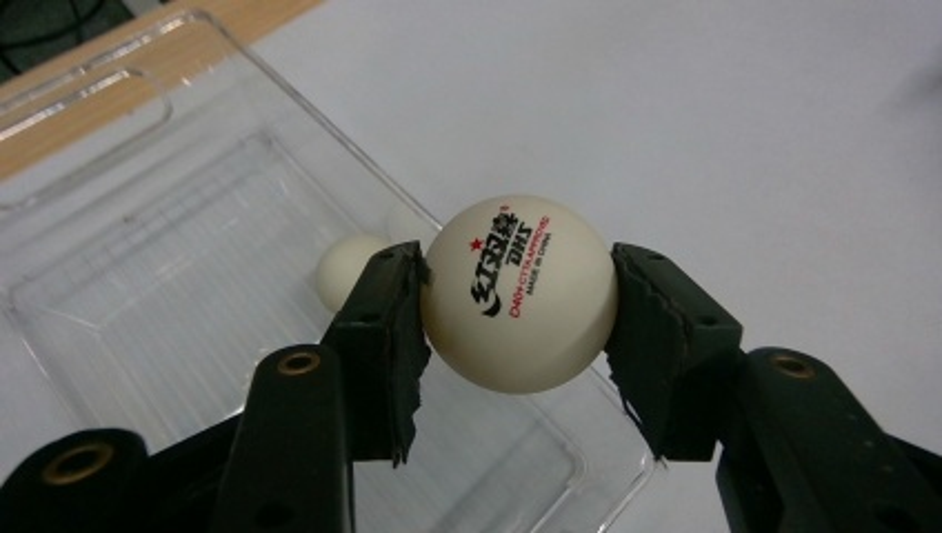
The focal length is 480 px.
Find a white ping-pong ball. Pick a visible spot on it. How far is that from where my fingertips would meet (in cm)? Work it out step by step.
Where the fingertips would meet: at (514, 294), depth: about 11.2 cm
White ping-pong ball: at (345, 258), depth: about 19.6 cm
Ahead = object depth - fingertip depth = 19.6 - 11.2 = 8.4 cm
Right of the fingertips: about -6.1 cm
Down from the fingertips: about -1.0 cm
Total distance = sqrt(ahead^2 + right^2 + down^2) = sqrt(8.4^2 + (-6.1)^2 + (-1.0)^2) = 10.4 cm
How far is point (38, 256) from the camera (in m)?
0.24
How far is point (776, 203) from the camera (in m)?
0.27
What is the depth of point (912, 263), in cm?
25.3
